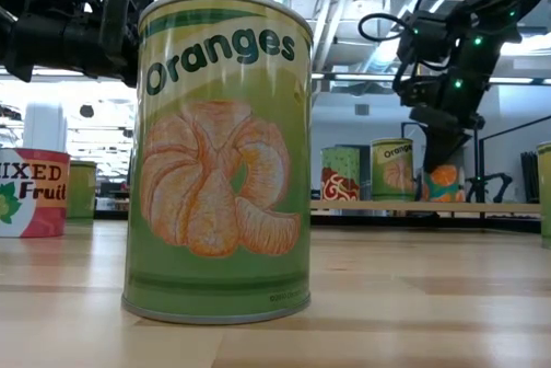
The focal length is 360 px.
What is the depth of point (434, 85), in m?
0.517
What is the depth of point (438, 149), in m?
0.523
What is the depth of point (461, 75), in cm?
48.9
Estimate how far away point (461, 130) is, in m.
0.545
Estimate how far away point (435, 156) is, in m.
0.528
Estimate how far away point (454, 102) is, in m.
0.499
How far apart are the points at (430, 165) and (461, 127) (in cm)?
7.9
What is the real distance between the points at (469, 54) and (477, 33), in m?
0.027
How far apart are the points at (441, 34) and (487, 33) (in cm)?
5.6
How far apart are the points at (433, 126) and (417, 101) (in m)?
0.093
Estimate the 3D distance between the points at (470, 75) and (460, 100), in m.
0.035
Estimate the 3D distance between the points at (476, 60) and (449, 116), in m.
0.099
